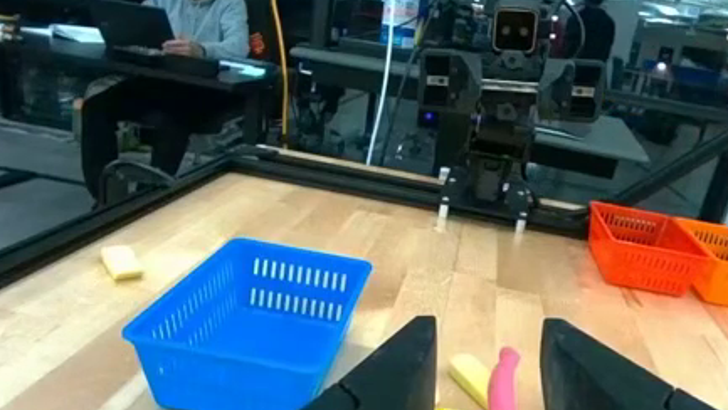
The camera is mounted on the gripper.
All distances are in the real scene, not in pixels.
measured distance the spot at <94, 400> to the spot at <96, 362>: 1.6 in
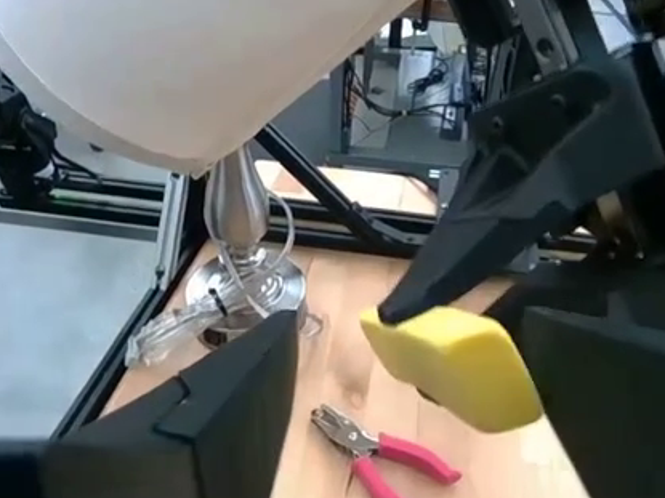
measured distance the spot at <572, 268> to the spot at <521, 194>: 2.3 in
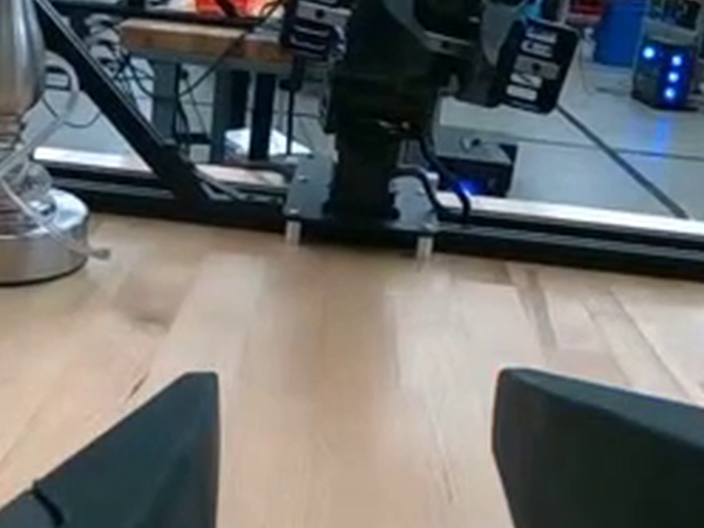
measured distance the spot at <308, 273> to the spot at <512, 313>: 6.0 in
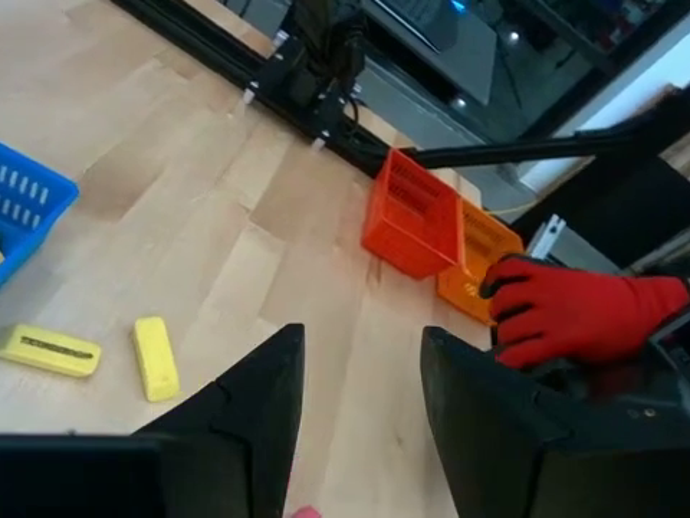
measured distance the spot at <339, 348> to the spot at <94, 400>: 8.5 in
